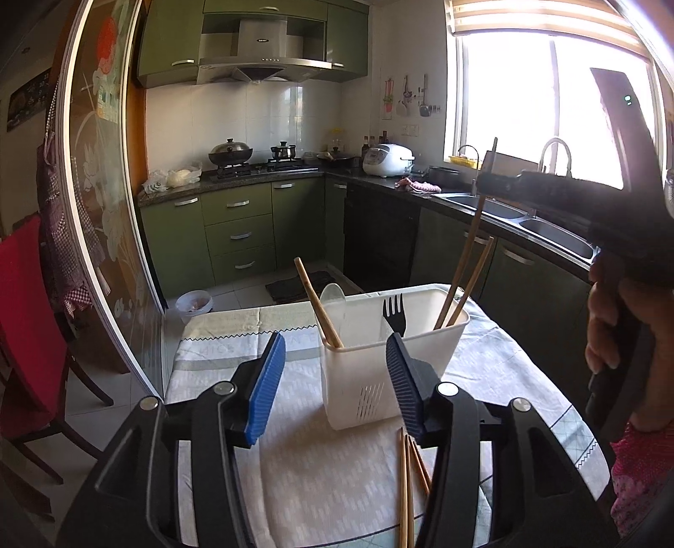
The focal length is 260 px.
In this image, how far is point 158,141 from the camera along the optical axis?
4.724 feet

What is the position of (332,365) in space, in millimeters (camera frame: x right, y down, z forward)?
(-2, 74, 207)

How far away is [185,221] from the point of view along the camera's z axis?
1.394m

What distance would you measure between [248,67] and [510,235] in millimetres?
1848

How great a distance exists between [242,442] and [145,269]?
164.1cm

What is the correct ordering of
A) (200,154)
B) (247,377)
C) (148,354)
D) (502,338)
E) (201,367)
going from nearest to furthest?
(247,377) < (201,367) < (502,338) < (148,354) < (200,154)

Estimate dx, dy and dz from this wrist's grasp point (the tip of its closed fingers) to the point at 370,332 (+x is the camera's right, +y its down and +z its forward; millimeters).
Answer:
(38, 25, 139)

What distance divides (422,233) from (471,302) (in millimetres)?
682

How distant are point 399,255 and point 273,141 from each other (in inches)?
58.01

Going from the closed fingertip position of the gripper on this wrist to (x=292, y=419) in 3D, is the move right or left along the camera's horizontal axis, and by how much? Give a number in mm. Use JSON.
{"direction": "left", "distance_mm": 54}

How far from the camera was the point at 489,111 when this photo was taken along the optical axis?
1.169 metres

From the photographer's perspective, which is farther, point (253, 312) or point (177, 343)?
point (177, 343)

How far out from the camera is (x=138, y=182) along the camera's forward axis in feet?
4.365

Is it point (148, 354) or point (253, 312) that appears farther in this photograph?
point (148, 354)

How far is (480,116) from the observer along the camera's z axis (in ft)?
4.064

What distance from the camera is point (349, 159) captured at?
6.040 feet

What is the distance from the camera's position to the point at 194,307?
4.658 ft

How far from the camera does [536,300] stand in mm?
707

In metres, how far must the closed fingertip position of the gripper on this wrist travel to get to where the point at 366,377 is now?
0.114

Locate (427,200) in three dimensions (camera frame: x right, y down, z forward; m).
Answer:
(0.405, -0.329, 1.052)

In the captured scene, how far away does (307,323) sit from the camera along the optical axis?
1.510 feet

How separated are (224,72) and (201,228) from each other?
1153 millimetres

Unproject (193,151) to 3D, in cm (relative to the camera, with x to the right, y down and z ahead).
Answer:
(-109.5, -97.1, 163.0)

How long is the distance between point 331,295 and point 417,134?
1.795 metres

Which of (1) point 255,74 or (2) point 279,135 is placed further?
(2) point 279,135

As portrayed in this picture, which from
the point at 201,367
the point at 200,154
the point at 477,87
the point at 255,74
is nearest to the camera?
the point at 201,367

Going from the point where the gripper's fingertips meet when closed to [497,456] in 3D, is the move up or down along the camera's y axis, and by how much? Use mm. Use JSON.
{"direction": "down", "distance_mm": 24}
